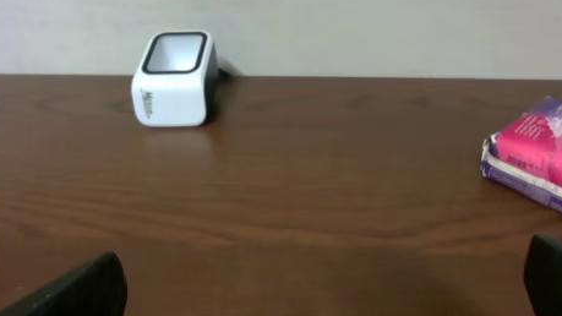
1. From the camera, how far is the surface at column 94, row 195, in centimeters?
Its depth is about 40.2 centimeters.
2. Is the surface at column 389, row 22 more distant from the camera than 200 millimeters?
Yes.
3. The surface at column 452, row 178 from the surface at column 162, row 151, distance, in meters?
Roughly 0.315 meters in a straight line.
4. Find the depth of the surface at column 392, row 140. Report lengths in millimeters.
Its depth is about 446 millimeters.
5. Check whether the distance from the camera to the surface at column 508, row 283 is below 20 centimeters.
No.
